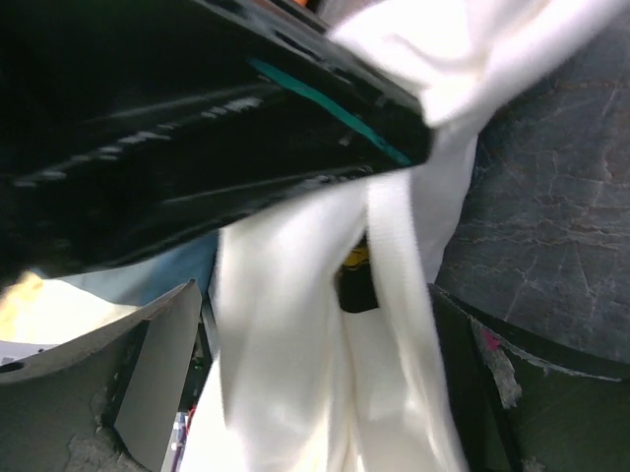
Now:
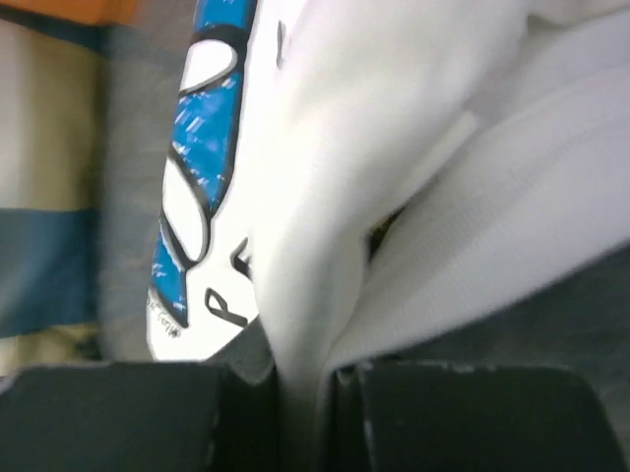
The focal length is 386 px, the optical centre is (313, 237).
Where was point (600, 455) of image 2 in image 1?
on the gripper
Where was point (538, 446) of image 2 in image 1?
on the gripper
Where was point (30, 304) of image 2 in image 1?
[165, 280]
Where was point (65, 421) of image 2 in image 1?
on the gripper
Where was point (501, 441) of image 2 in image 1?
on the gripper
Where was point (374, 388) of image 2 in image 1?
on the gripper
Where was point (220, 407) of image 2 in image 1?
on the gripper
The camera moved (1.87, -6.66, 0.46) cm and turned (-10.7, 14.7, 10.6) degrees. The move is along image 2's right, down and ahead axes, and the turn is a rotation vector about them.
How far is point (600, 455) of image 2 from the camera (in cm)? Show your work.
Same point in image 1: it moves with the camera, so can't triangulate
Depth ≈ 2.9 cm
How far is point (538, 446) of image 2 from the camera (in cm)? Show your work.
Same point in image 1: it moves with the camera, so can't triangulate
Depth ≈ 3.0 cm
